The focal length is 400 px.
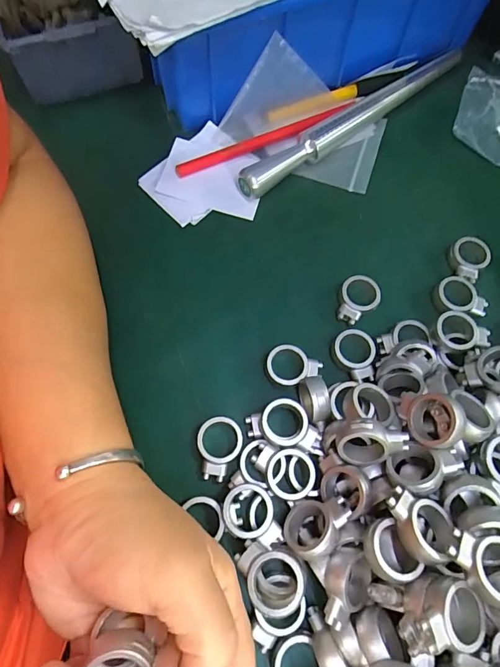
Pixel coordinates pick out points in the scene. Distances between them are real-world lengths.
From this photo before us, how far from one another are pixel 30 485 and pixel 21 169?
0.16m

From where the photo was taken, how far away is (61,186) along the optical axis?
22.7 cm

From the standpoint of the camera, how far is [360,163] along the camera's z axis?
312 millimetres

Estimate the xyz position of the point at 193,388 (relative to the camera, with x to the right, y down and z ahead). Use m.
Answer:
(-0.034, 0.033, 0.246)

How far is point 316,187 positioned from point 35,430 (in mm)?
247

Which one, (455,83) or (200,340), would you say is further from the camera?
(455,83)

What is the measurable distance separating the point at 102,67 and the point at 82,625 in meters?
0.35

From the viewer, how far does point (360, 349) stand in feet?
0.82

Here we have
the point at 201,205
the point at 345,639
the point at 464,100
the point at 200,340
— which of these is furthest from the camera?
the point at 464,100

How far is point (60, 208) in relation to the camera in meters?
0.22

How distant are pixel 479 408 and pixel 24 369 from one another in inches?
8.77

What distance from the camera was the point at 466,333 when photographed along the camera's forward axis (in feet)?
0.82

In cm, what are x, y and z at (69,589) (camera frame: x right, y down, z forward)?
(-7.3, 10.4, 16.4)

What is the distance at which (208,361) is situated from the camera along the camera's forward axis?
0.25 meters

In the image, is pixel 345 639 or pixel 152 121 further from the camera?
pixel 152 121

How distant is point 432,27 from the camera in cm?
31.4

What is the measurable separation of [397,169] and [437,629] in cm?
29.2

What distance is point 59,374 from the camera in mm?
188

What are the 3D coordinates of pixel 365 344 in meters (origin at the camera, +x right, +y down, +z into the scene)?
(0.072, 0.007, 0.251)

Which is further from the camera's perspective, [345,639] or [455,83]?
[455,83]

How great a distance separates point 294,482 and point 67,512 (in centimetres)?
11.4

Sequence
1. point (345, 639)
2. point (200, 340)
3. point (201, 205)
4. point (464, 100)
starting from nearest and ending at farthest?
point (345, 639) → point (200, 340) → point (201, 205) → point (464, 100)

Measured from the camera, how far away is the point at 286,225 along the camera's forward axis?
0.952 ft
